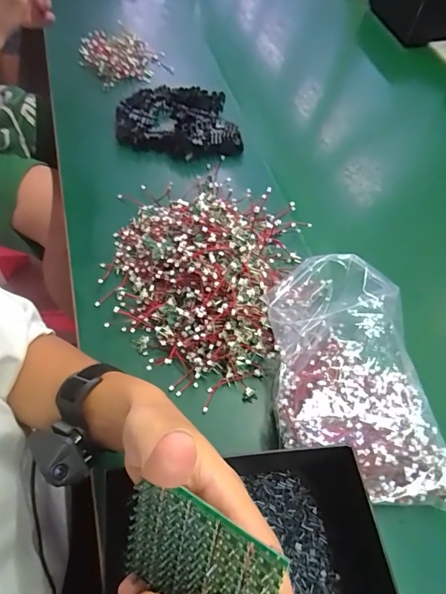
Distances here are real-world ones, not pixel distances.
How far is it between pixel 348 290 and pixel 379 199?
51.7 cm

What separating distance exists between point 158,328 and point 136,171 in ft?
0.959

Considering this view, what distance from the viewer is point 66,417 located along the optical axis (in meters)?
0.291

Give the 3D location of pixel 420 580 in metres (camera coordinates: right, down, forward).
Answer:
(0.164, 0.239, 0.320)

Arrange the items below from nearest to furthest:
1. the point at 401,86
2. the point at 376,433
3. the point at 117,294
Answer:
the point at 376,433, the point at 117,294, the point at 401,86

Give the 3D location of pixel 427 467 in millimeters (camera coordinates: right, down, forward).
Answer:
(168, 147, 340)

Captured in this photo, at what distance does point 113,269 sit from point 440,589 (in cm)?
45.9

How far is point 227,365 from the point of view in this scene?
0.417m

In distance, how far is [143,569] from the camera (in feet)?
0.684

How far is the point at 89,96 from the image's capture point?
2.475 ft

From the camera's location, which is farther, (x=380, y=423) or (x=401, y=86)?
(x=401, y=86)

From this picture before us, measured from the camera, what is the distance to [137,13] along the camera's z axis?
3.299ft

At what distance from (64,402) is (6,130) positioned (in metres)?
0.775

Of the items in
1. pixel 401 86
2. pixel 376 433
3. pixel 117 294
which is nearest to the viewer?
pixel 376 433

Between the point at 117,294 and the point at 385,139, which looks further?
the point at 385,139

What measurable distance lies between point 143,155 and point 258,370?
400 millimetres

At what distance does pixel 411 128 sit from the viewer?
2.832ft

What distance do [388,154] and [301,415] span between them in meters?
0.689

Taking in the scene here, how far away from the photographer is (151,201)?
581mm

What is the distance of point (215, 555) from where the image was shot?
178 millimetres

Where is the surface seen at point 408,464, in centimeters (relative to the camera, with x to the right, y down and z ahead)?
(15.3, 14.4, 33.9)

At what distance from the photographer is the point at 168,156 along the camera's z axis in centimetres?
64.9
